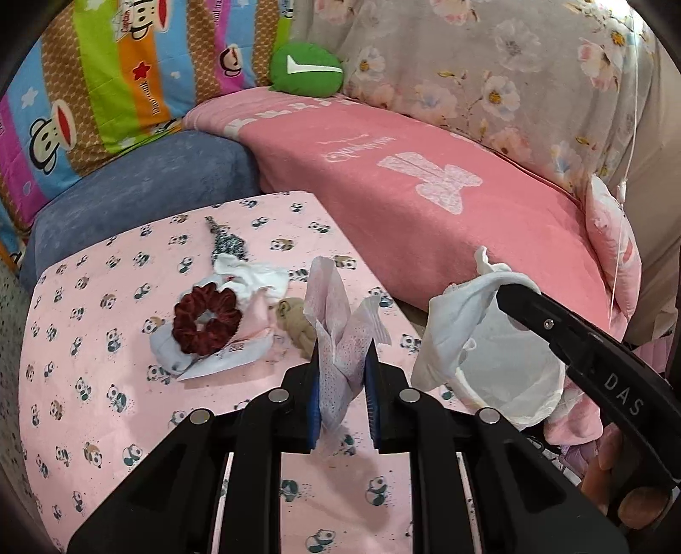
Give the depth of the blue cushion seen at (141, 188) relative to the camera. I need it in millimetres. I'd say 473 millimetres.
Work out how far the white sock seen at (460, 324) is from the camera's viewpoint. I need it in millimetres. Approximately 139 millimetres.
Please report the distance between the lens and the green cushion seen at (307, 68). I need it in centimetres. The green cushion seen at (307, 68) sits about 87.7 centimetres away.
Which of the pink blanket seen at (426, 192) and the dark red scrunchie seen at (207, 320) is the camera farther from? The pink blanket, I'd say.
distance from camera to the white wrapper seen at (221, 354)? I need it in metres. Roughly 0.235 metres.
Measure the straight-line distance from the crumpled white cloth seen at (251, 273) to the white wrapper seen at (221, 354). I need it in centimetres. I'd say 10.9 centimetres.
